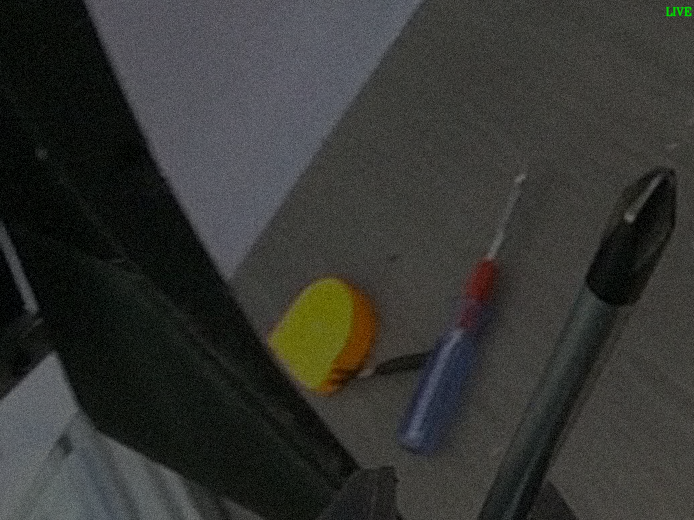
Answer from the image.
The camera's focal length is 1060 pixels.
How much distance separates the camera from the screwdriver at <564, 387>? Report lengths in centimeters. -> 9.3cm
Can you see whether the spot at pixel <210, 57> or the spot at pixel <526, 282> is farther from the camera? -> the spot at pixel <210, 57>
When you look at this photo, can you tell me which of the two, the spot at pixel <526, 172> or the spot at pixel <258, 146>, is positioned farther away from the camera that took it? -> the spot at pixel <258, 146>
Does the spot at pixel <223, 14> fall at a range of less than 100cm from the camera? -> yes
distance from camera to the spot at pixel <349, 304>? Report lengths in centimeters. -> 58.6cm
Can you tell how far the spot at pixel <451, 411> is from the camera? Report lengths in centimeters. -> 52.1cm
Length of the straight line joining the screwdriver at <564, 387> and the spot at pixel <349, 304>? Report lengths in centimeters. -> 49.4cm
